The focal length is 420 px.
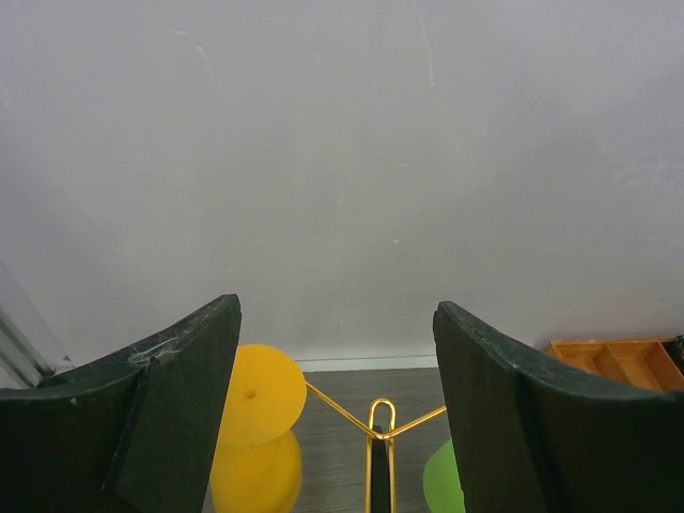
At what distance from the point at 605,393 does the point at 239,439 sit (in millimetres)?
236

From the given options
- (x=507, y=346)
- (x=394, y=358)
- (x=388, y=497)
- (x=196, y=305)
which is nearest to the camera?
(x=507, y=346)

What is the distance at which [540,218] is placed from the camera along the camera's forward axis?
471mm

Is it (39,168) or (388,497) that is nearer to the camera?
(388,497)

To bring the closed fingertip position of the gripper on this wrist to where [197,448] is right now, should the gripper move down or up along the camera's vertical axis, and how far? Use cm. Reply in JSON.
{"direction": "down", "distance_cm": 3.2}

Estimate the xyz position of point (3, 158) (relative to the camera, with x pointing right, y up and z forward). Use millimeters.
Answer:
(-300, 88, 366)

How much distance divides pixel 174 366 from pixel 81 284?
0.48 meters

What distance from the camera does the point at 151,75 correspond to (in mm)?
328

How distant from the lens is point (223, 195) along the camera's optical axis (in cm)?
41.4

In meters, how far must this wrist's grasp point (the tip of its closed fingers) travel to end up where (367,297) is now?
0.40

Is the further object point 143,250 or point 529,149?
point 143,250

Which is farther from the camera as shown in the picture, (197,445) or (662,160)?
(662,160)

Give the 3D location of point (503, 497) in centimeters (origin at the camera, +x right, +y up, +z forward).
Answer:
(3.4, -5.0, 8.7)

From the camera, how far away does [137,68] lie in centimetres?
32.4

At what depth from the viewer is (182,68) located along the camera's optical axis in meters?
0.33

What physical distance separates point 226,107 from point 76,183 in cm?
16.7

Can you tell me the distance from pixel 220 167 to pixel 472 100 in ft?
0.78

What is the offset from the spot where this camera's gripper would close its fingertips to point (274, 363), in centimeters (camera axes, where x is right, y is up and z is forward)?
(-4.6, -5.8, 14.8)

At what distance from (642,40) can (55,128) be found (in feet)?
1.63

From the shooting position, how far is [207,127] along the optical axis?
0.36 metres

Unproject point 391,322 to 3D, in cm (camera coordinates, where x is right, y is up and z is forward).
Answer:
(6.9, -8.9, 58.7)

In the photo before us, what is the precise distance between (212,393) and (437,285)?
451mm

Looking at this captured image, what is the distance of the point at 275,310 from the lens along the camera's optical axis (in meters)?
0.55

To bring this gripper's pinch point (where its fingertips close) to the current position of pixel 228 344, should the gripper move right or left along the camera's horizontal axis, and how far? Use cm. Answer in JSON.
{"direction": "left", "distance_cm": 3.5}

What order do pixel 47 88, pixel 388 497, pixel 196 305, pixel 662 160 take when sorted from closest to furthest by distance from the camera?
pixel 388 497
pixel 47 88
pixel 662 160
pixel 196 305

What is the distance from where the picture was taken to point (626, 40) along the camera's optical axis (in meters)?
0.34

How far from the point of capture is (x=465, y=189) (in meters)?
0.43
